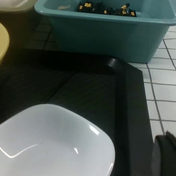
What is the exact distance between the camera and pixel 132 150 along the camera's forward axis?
23.2 cm

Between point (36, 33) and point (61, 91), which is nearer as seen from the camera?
point (61, 91)

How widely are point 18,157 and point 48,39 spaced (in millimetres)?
292

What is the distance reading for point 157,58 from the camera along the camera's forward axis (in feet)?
1.425

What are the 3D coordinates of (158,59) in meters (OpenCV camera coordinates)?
(0.132, -0.055, 0.435)

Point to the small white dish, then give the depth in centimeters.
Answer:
(41, 143), 26.2 centimeters

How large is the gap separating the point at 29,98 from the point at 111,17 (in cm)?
16.8

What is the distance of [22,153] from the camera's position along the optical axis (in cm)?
25.1

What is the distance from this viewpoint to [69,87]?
353 mm

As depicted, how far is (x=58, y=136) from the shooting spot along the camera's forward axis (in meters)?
0.264

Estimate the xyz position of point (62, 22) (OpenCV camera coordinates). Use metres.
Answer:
(-0.039, -0.102, 0.367)

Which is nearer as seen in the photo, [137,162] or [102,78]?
[137,162]

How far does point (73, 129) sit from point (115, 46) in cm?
19.0

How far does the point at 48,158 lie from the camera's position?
0.819 feet

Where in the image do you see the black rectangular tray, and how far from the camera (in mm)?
(134, 109), 278 mm

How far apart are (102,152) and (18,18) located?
0.251 m

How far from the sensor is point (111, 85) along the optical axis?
0.363 meters

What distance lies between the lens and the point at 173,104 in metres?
0.335

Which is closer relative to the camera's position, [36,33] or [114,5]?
[36,33]
